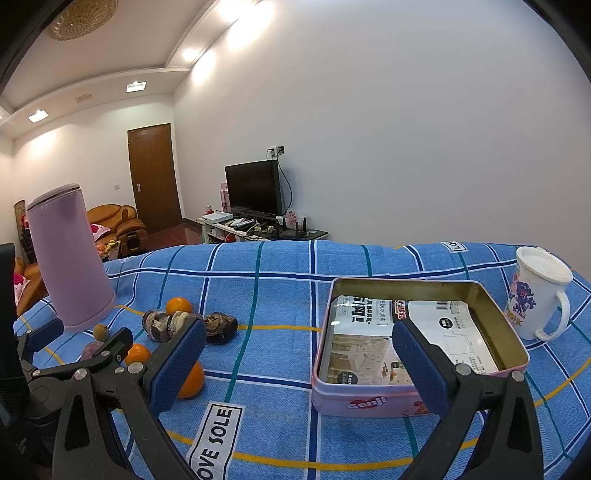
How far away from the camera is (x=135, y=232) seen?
2583 mm

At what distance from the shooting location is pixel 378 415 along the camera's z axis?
142 millimetres

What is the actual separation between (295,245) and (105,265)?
460mm

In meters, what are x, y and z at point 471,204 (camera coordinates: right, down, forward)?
(0.875, -0.257, 0.877)

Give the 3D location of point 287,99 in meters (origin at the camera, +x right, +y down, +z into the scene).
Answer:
(-0.079, -1.208, 1.465)

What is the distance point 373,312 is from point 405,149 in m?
1.126

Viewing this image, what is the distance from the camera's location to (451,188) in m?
0.935

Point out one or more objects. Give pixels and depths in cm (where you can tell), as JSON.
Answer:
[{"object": "open tin", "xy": [499, 332]}, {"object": "white mug", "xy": [537, 297]}, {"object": "blue checked cloth", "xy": [281, 281], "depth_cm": 31.1}]

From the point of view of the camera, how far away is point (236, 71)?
5.710 ft

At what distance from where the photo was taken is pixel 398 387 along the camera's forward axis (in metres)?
0.127

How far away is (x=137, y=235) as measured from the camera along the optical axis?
2.594m

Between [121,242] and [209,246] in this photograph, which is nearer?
[209,246]

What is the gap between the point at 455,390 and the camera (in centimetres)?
5.2

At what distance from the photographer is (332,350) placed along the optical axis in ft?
0.728

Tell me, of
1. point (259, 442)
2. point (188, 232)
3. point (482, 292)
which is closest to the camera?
point (259, 442)

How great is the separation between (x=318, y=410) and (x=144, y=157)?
4561 millimetres

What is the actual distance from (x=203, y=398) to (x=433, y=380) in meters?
0.195

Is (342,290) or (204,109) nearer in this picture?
(342,290)
